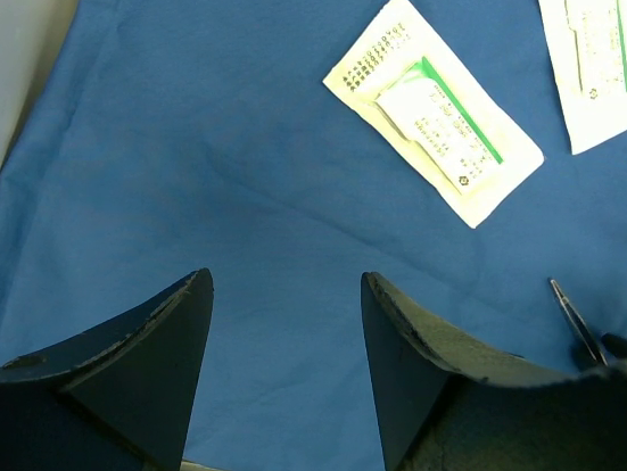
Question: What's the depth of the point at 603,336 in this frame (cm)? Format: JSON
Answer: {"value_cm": 32.5}

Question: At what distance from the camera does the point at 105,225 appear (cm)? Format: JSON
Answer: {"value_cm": 24.2}

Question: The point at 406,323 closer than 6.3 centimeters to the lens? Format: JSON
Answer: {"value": false}

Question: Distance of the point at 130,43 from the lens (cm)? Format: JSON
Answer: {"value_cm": 21.8}

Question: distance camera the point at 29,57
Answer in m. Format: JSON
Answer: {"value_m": 0.204}

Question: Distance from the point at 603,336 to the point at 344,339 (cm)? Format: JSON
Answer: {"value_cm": 19.3}

